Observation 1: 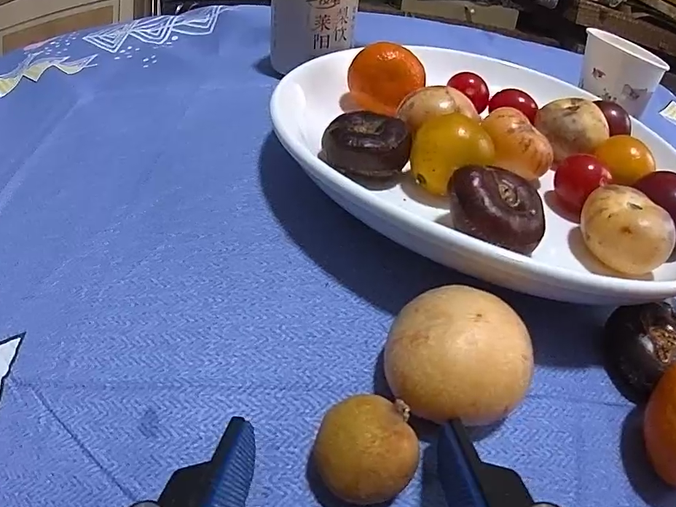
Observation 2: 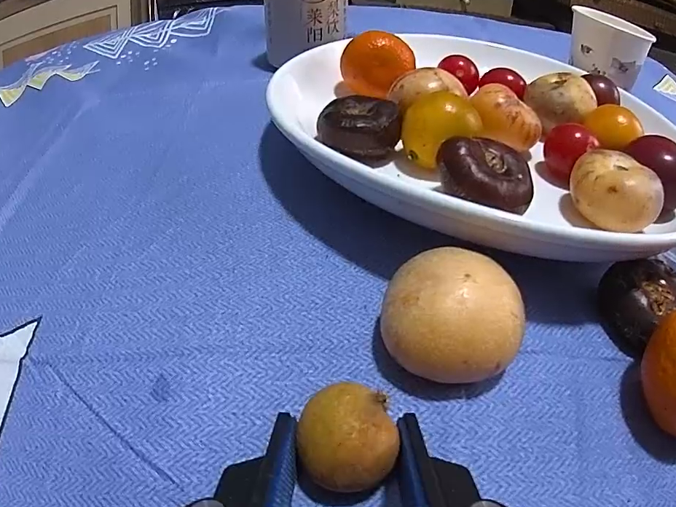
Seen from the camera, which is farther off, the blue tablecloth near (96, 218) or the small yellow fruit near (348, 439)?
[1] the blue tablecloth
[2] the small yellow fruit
1
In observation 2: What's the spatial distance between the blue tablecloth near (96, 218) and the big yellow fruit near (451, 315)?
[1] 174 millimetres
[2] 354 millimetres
1
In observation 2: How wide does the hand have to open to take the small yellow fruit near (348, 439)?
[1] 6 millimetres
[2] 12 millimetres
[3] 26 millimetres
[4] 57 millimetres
3
